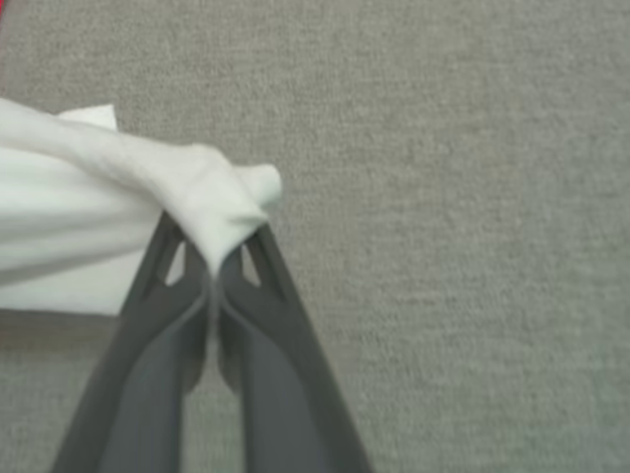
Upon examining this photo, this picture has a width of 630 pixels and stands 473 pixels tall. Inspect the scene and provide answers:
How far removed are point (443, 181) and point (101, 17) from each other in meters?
0.134

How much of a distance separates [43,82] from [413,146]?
4.95 inches

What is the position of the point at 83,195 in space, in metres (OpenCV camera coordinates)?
(-0.044, -0.007, 0.117)

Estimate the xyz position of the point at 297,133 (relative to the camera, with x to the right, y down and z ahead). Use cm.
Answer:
(-0.5, -3.1, 19.0)

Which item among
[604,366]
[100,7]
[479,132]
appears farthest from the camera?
[100,7]

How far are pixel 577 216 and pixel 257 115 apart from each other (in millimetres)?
90

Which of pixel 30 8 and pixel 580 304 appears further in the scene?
pixel 30 8

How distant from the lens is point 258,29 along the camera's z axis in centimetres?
20.8

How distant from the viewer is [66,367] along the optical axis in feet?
0.546

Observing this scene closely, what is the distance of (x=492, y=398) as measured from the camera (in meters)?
0.162

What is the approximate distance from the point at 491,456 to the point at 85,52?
17.1cm

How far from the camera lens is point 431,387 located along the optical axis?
163mm

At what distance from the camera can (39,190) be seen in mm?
116

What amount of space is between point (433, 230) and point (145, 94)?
0.098 m

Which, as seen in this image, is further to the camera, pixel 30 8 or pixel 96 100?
pixel 30 8

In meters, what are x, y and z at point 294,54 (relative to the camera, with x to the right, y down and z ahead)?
(-0.006, -0.059, 0.203)

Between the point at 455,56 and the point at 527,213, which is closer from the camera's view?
the point at 527,213

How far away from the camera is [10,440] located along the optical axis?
0.527ft

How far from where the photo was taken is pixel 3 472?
158mm

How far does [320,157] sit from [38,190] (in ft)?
0.297

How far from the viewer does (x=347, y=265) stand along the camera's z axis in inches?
6.86

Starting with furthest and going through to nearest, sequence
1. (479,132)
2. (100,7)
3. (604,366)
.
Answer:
(100,7) > (479,132) > (604,366)

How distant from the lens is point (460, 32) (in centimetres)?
20.3
